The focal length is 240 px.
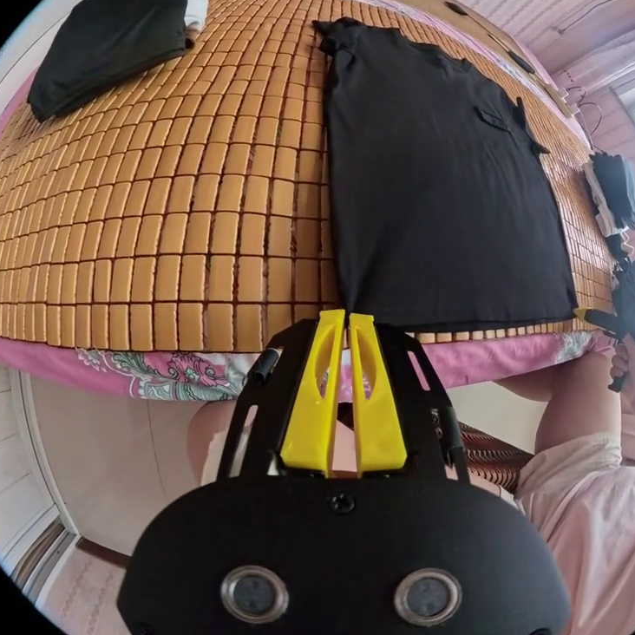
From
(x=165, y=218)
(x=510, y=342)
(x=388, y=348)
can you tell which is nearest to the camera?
(x=388, y=348)

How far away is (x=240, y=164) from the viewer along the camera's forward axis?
0.19 metres

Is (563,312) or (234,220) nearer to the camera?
(234,220)

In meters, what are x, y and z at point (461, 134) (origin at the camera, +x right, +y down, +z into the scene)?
(0.205, -0.276, 0.257)

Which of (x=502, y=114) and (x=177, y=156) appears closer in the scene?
(x=177, y=156)

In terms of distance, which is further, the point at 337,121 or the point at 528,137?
the point at 528,137

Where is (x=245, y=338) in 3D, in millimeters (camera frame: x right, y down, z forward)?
(-57, 17, 188)

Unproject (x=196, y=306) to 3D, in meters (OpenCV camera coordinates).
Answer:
(-0.096, -0.008, 0.181)

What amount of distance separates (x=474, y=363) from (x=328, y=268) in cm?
20.4

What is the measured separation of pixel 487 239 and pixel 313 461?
309 millimetres

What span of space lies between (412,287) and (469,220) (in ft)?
0.42

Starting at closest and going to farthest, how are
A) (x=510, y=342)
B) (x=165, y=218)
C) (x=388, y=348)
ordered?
(x=388, y=348) → (x=165, y=218) → (x=510, y=342)

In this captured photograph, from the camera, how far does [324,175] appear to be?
0.21 metres

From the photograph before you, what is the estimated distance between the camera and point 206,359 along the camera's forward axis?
0.615 feet

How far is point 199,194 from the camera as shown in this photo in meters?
0.19

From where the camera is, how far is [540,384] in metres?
0.41

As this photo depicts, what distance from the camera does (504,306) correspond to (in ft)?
0.80

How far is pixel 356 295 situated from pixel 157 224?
186 mm

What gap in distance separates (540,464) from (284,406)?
45.2cm

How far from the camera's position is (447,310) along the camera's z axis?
22.5cm

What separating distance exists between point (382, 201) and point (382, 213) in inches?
0.53

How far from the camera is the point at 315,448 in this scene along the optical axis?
0.207 feet

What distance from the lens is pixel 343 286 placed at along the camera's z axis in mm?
201
